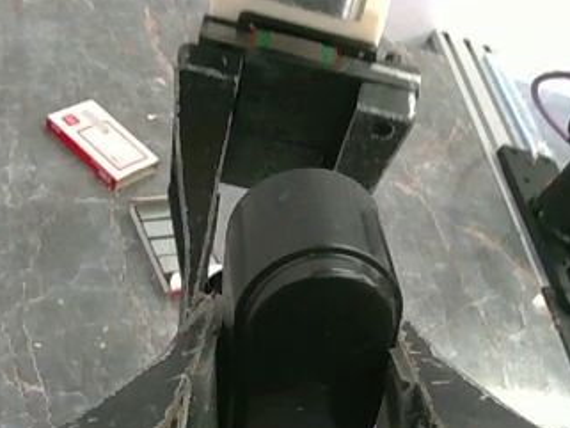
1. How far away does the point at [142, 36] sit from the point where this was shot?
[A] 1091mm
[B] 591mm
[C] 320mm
[B]
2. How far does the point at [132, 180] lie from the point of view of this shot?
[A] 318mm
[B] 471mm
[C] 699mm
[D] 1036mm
[B]
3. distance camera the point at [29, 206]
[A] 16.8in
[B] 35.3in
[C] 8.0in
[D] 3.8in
[A]
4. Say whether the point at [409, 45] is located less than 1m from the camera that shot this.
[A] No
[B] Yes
[B]
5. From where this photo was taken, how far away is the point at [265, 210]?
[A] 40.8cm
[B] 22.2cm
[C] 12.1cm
[C]
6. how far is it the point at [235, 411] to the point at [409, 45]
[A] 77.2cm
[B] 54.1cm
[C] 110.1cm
[A]
